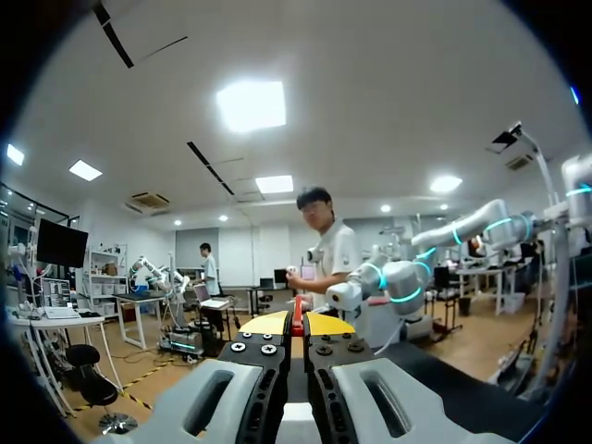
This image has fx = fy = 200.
Query: Check the photo: how much farther is the spot at (388, 166) than the spot at (272, 133)? Use feet.
Result: 2.7 feet
Query: Check the photo: how much farther is the spot at (267, 300) than the spot at (246, 129)? Use feet.
Result: 6.4 feet
Query: Check the photo: how much farther is the spot at (280, 216) than the spot at (228, 103)? Use feet.
Result: 11.3 feet
Query: What is the depth value of the spot at (433, 198)? Use feet.
Result: 14.1 feet
